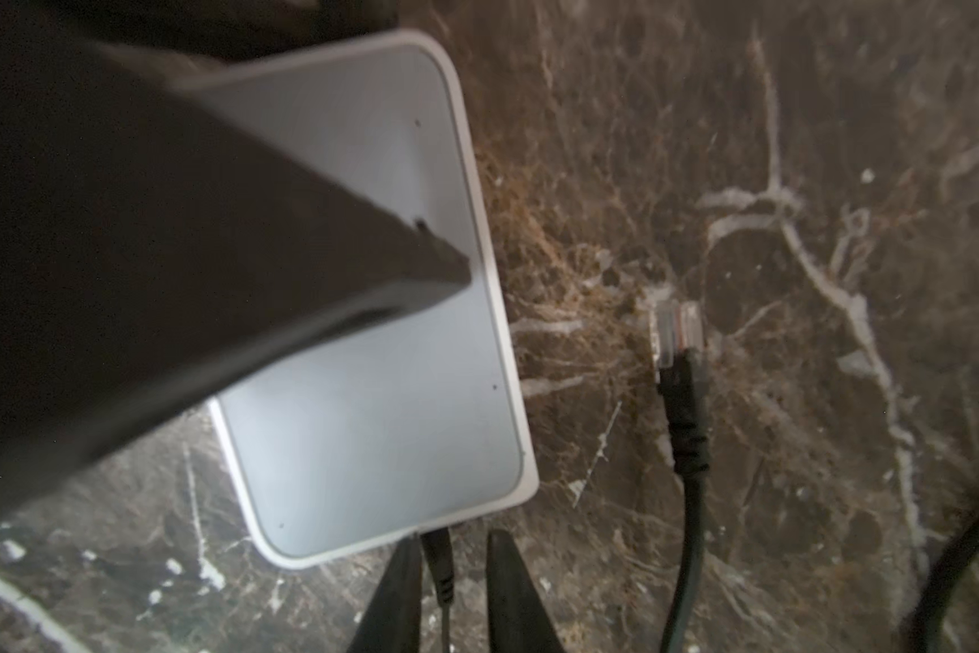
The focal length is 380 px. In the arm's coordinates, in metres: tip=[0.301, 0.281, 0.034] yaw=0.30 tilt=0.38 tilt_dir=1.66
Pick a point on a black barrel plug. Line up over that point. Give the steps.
Black barrel plug: pixel (438, 565)
Going straight down, the gripper lands at: (447, 524)
Gap right in the picture ≈ -0.002 m
Gap up in the picture ≈ -0.013 m
Picture right, in the arm's axes = (cos(yaw), sin(yaw)) = (cos(0.30), sin(0.30)) = (0.955, 0.296)
Picture up, in the arm's axes = (-sin(yaw), cos(yaw)) = (-0.296, 0.955)
Move = gap right × picture right + gap up × picture up = -0.002 × (0.955, 0.296) + (-0.013) × (-0.296, 0.955) = (0.002, -0.013) m
New position = tip + move = (0.301, 0.281) + (0.002, -0.013) = (0.303, 0.268) m
Length of the move = √(0.002² + (-0.013)²) = 0.013 m
Lined up before moving (within 0.02 m)? 0.013 < 0.02, so yes
